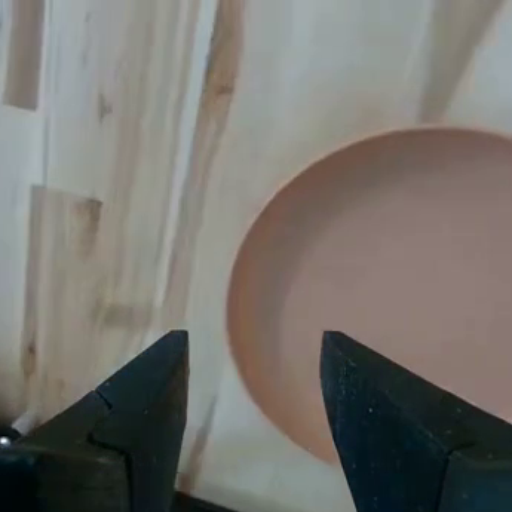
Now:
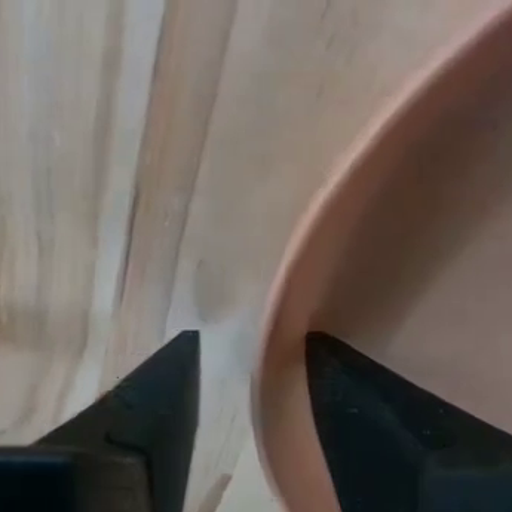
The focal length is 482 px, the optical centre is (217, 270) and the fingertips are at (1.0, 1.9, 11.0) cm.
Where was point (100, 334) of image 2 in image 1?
[156, 317]
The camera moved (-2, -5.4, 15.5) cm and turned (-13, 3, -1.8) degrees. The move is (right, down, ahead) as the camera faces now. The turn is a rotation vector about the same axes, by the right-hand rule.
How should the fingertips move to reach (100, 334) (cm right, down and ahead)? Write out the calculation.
Match in image 1: (156, 317)
Lens distortion: small
Corrected for the turn = (156, 317) rotated by (13, -3, 1.8) degrees = (130, 205)
Parallax in y = 205 - 334 = -129 px
Pixels from centre = 205 - 270 = -65 px
Depth = (focal length * move down - pixels from centre * move ahead) / parallax = (482 * (-5.4) - (-65) * 15.5) / (-129) = (-2602.8 - (-1007.5)) / (-129) = -1595.3 / (-129) = 12.4 cm
Right of the camera = (x - centre x) * depth / focal length = (100 - 217) * 12.4 / 482 = -3.0 cm
Down from the camera = (y - centre y) * depth / focal length = (334 - 270) * 12.4 / 482 = 1.6 cm
Offset = (right, down, depth) - fingertips = (-3.0, 1.6, 12.4) - (1.0, 1.9, 11.0) = (-4.0, -0.3, 1.4) cm
If I closed now, would that point be between the fingertips? maybe
